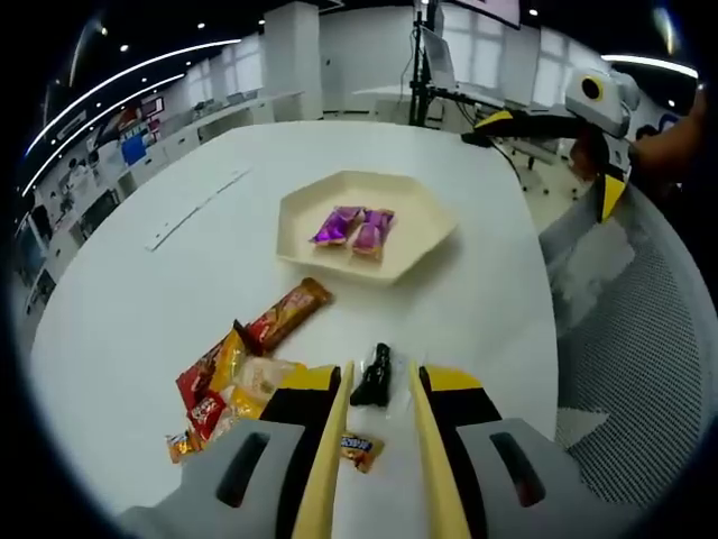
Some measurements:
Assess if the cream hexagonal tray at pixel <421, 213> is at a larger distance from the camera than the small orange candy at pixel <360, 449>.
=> Yes.
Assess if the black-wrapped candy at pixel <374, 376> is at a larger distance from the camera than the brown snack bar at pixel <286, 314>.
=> No.
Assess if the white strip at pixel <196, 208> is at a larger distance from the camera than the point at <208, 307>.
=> Yes.
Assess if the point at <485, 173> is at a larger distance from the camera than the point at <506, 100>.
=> No.
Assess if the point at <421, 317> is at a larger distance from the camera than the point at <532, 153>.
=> No.
